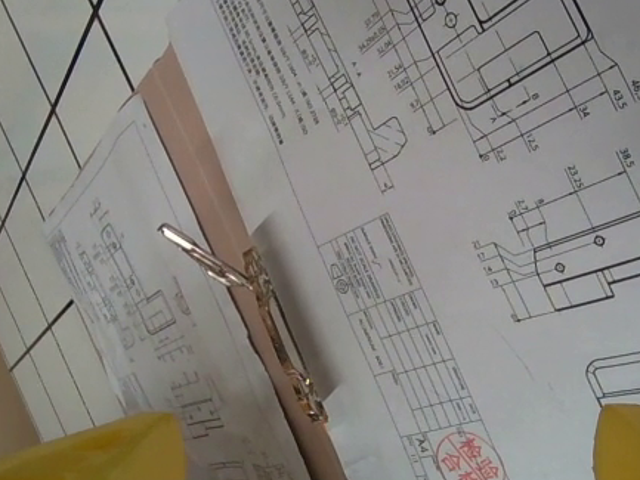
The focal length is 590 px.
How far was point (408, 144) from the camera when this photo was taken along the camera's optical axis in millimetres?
182

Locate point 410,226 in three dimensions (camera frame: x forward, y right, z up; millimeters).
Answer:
(192, 30, 4)

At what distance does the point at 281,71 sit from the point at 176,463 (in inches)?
6.11

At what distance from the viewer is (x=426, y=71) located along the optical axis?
0.169 metres

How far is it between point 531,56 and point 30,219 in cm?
43.7

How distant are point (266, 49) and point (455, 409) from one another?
5.80 inches

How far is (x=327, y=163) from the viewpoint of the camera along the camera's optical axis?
212mm

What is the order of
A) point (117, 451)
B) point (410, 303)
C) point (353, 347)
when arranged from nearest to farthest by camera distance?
point (117, 451), point (410, 303), point (353, 347)

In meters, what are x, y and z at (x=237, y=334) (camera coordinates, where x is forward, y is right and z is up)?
(0.293, -0.040, -0.046)

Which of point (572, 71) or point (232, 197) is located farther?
point (232, 197)

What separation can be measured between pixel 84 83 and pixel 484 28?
25.9 cm

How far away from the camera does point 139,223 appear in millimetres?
335

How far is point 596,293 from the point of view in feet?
0.494

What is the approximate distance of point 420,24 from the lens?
0.166 meters

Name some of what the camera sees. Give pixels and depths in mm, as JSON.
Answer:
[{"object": "metal clip", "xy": [263, 309], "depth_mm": 227}]

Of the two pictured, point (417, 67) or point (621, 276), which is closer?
point (621, 276)

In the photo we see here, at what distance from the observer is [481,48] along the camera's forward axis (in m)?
0.154

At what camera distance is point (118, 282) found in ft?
1.263
